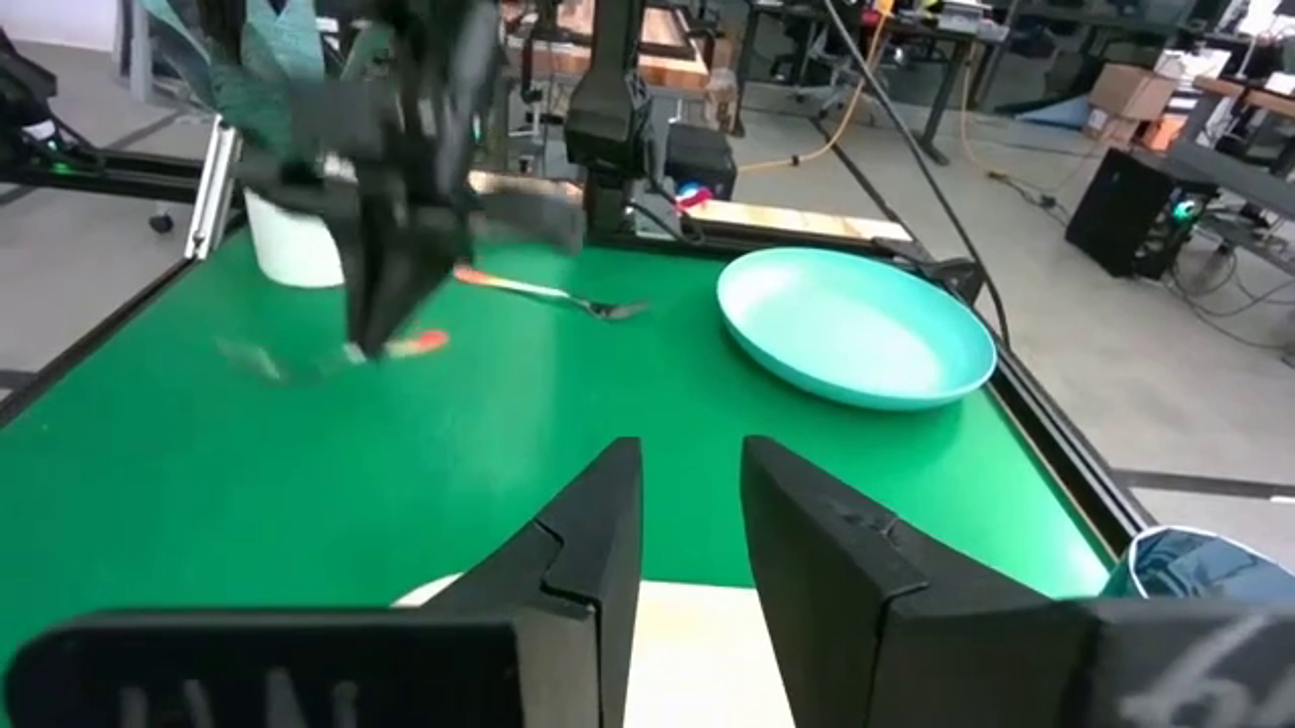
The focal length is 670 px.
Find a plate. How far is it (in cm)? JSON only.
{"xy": [842, 322], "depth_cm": 61.5}
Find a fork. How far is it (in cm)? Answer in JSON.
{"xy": [614, 312], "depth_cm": 58.4}
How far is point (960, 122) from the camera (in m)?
4.221
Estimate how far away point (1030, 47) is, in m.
4.306
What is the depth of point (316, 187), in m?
0.337
